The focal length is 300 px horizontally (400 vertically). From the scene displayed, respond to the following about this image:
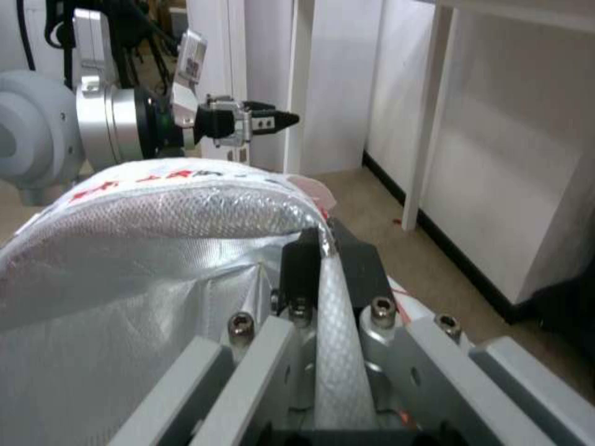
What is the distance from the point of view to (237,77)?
1.11 meters

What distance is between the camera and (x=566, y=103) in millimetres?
718

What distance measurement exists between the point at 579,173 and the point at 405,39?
72.1cm

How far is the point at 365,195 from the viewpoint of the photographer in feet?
4.64

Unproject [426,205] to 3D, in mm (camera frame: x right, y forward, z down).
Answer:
(517, 1213, -61)

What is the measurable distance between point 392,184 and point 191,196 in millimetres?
1378

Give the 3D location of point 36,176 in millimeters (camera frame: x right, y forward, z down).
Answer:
(-262, 296, -38)

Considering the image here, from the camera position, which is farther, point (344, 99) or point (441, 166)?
point (344, 99)

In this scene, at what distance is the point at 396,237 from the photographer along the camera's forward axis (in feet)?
3.94

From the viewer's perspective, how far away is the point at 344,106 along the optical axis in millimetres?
1434

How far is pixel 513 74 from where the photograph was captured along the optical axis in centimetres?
82.4

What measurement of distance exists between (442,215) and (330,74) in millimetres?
658

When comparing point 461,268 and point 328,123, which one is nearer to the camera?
point 461,268

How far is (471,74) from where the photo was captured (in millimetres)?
947

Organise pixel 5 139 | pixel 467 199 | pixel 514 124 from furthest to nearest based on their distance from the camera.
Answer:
pixel 467 199 > pixel 514 124 > pixel 5 139

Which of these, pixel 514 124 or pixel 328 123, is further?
pixel 328 123

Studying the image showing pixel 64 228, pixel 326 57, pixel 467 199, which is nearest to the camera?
pixel 64 228

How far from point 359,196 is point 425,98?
1.553ft

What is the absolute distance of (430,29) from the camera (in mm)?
1085

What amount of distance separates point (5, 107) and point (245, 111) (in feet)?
0.71

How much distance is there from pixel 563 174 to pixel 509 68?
0.26 metres

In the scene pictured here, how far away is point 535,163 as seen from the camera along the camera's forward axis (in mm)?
799

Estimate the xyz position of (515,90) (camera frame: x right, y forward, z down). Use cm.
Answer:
(60.1, 82.6, -28.4)
